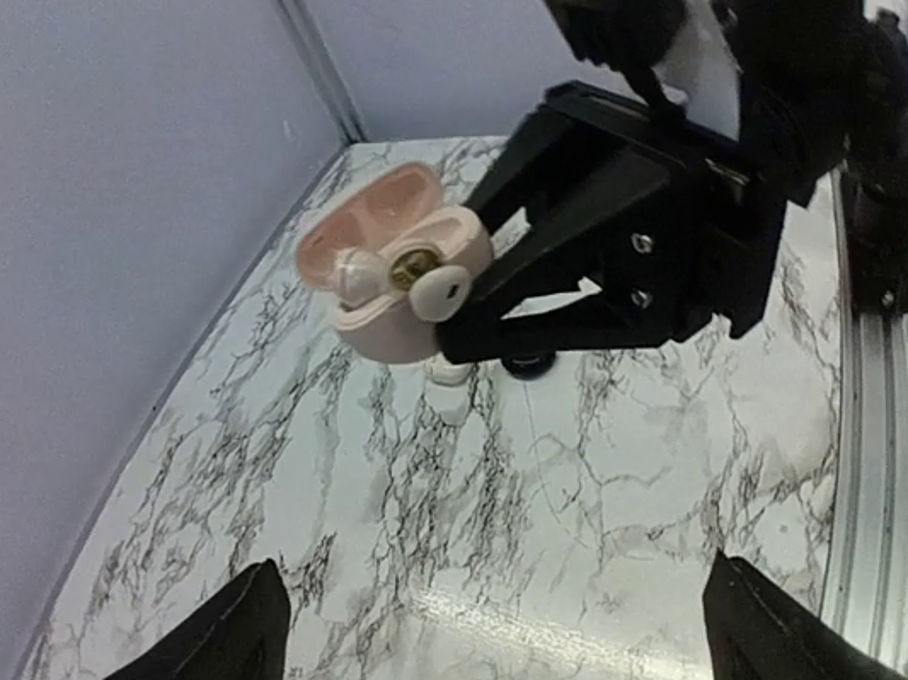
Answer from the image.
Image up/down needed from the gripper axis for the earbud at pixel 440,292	up
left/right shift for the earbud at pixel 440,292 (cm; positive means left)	1.4
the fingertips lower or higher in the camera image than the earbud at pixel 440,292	lower
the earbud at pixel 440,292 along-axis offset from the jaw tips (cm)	7.5
